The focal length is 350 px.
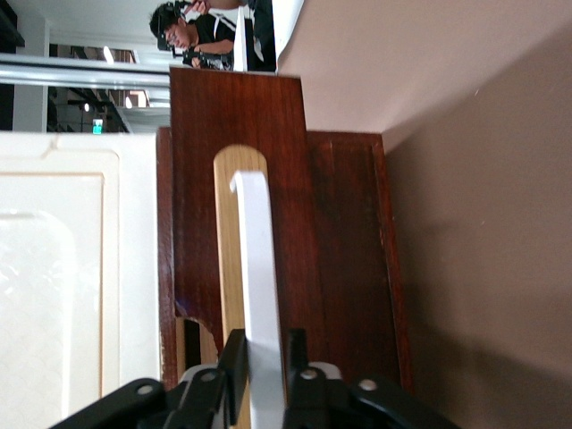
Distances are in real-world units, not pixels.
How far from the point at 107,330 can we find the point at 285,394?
0.181m

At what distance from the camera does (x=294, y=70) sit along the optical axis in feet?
1.974

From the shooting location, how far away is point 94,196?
272 mm

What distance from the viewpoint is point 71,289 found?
0.259 m

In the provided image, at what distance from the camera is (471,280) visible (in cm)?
22.6

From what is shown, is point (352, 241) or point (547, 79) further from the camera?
point (352, 241)

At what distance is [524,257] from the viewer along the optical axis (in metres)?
0.188

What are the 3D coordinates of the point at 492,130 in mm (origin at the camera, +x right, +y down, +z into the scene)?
(121, -52, 204)

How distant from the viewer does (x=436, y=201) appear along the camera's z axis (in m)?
0.255

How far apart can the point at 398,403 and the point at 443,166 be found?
190 millimetres

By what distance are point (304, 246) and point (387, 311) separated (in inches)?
5.85

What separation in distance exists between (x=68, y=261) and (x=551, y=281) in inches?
12.30

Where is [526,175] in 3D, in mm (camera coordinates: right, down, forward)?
(127, -23, 184)

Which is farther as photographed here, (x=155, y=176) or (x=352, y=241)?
(x=352, y=241)

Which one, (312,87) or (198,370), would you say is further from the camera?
(312,87)

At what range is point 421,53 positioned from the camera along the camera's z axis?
0.263 m

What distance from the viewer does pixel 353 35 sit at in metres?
0.373

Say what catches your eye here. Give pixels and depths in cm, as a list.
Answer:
- white bar handle (259,296): 14.8 cm
